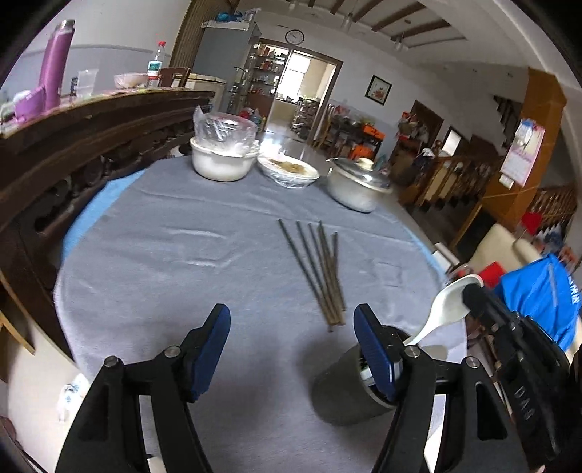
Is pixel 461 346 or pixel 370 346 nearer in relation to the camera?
pixel 370 346

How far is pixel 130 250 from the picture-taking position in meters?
0.267

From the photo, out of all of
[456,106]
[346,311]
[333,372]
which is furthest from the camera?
[456,106]

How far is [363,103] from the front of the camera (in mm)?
3806

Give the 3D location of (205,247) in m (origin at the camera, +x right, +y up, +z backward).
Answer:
(-0.131, 0.003, -0.327)

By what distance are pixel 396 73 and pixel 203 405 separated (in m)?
5.517

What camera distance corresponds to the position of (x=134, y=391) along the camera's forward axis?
5.7 centimetres

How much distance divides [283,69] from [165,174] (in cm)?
454.5

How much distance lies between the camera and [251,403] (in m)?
0.181

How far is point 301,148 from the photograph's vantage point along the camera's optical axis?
381.5 cm

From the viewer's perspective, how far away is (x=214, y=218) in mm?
392

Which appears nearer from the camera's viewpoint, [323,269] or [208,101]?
[323,269]

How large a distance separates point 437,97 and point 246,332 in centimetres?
593.8

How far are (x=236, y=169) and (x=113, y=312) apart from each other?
41.4cm

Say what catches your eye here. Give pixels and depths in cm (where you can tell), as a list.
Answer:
- grey metal cup (342, 393): 15.3 cm
- dark carved wooden cabinet (72, 153)
- grey tablecloth (163, 262): 27.7 cm
- spoon (447, 306): 13.5 cm
- lidded metal pot (357, 189): 57.8 cm

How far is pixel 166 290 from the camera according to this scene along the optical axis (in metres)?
0.247

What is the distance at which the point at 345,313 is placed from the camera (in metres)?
0.315

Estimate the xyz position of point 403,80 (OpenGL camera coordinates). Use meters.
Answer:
(2.463, 3.682, -3.326)
